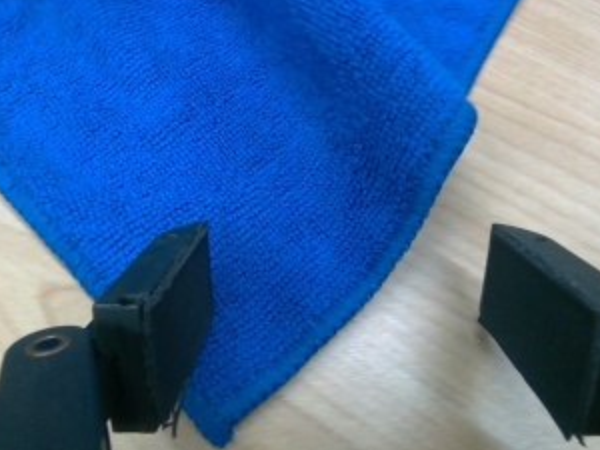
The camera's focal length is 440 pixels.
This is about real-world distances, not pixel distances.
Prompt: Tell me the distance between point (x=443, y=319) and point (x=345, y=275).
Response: around 1.3 inches

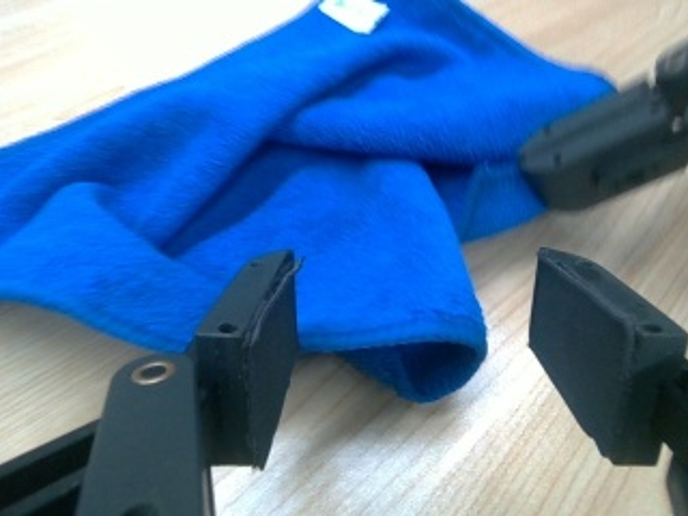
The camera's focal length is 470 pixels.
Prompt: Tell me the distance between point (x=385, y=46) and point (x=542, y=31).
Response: around 4.7 inches

